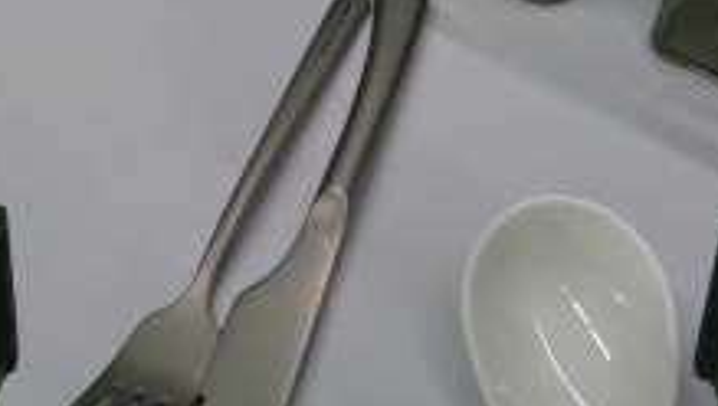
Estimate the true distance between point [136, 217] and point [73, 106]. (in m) 0.056
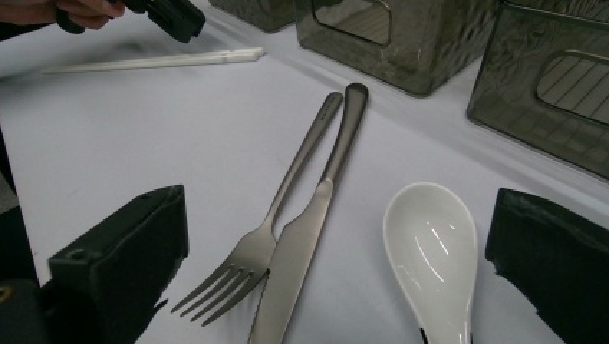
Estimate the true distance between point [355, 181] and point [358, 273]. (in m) 0.058
